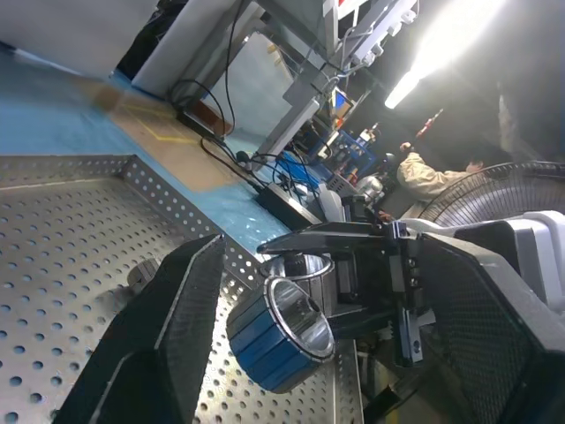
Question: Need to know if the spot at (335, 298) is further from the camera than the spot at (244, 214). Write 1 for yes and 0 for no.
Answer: 0

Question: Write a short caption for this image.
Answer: A robot gripper works beside shiny metal cylinders and a perforated tray in a busy workshop.

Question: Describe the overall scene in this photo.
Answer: A tilted view shows a gripper's dark jaws near shiny metal cylinders, above a perforated metal tray. Behind it are a blue-covered work surface with cables, a large fan and a person in light-coloured clothing. A bright tube light shines overhead in what looks like a workshop.

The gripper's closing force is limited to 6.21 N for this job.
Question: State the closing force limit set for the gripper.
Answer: The gripper's closing force limit is 6.21 N.

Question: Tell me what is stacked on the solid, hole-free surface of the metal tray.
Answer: The metal tray's surface isn't hole-free; it is perforated with many small round holes.

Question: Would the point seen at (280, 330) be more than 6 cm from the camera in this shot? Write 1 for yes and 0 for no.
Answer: 1

